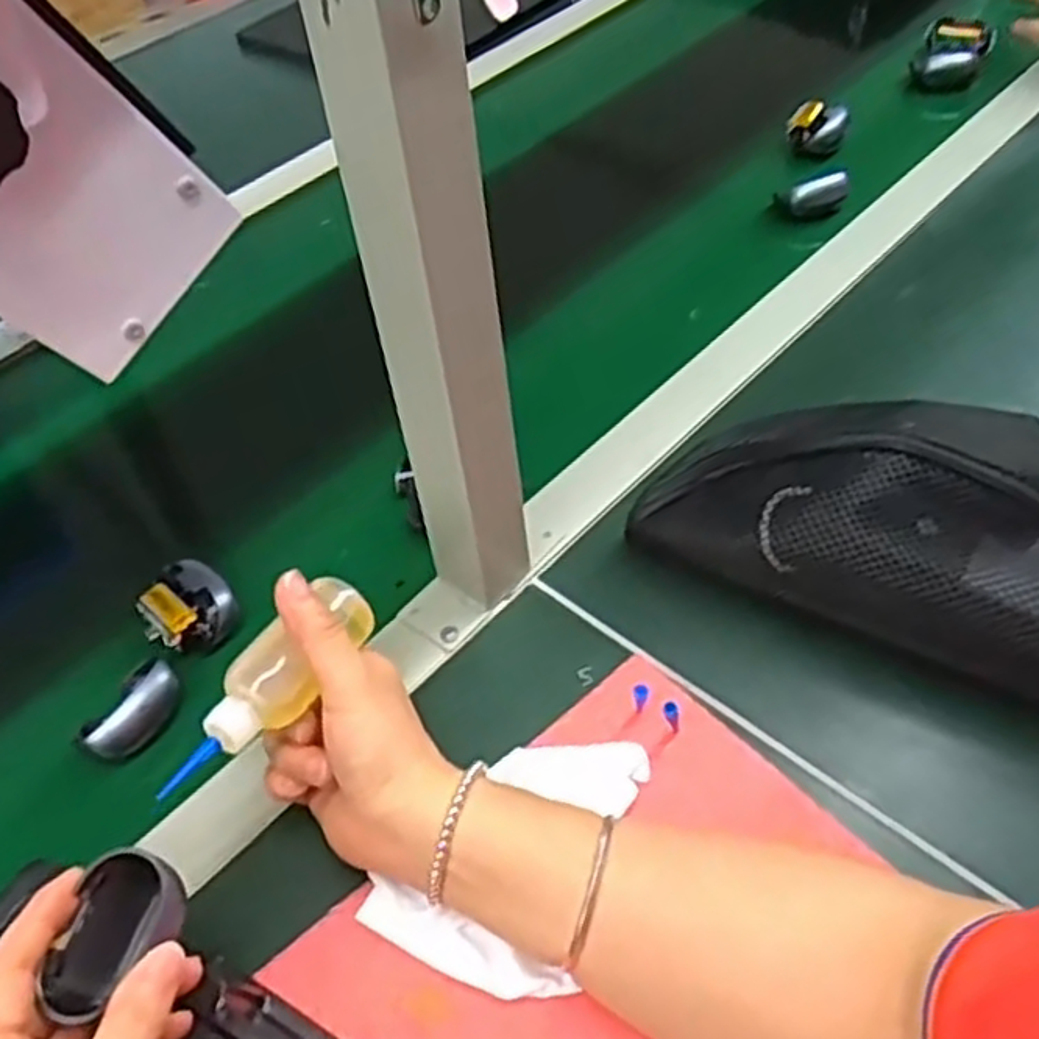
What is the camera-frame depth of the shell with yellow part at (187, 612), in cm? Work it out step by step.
Edges: (217, 572), (151, 642)
True size across the line of sight: about 5.2 cm
Size in the image = sqrt((217 - 151)^2 + (642 - 572)^2) = 96 px
Focal length: about 1000 px
Distance from the camera = focal length * true size / size in the image = 1000 * 5.2 / 96 = 54.2 cm
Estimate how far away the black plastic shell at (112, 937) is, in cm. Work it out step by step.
Edges: (150, 852), (65, 1026)
True size across the line of sight: about 6.9 cm
Size in the image = sqrt((150 - 65)^2 + (1026 - 852)^2) = 194 px
Distance from the camera = focal length * true size / size in the image = 1000 * 6.9 / 194 = 35.6 cm
